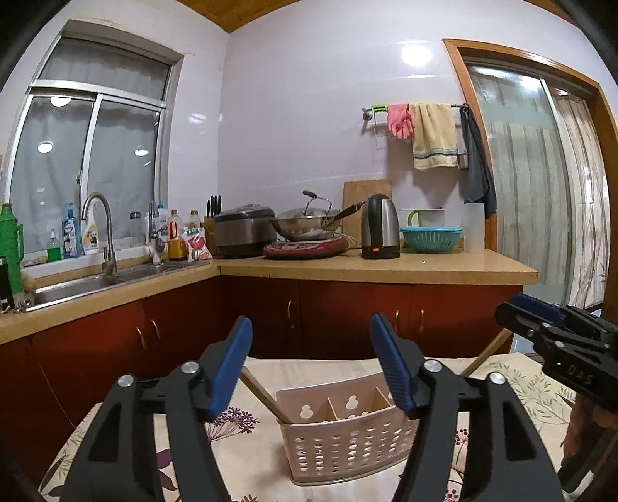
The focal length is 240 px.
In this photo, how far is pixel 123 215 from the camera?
1.089m

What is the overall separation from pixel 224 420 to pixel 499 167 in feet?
5.746

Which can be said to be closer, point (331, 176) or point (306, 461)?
point (306, 461)

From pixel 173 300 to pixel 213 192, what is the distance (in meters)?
1.094

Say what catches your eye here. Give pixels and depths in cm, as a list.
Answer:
- floral-cloth desk [240, 456]: 25.5 cm
- perforated utensil basket [348, 444]: 19.9 cm

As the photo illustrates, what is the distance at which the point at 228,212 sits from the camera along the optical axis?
104.8 centimetres

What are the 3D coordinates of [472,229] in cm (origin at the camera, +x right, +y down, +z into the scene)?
(68.4, -12.9, 82.1)

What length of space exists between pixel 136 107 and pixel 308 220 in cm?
145.0

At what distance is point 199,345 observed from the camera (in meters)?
0.803

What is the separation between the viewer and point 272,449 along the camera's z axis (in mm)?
276

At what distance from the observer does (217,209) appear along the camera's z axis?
123.0 cm

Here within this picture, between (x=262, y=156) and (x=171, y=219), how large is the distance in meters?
0.710

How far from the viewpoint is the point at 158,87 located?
1.131m

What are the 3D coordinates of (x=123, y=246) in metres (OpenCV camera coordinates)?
(-1.069, -0.076, 1.044)

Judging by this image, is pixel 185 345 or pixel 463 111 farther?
pixel 463 111

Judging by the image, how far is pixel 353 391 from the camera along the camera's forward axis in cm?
25.7

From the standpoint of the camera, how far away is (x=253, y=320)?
905mm

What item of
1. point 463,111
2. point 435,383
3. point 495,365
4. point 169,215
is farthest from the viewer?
point 169,215
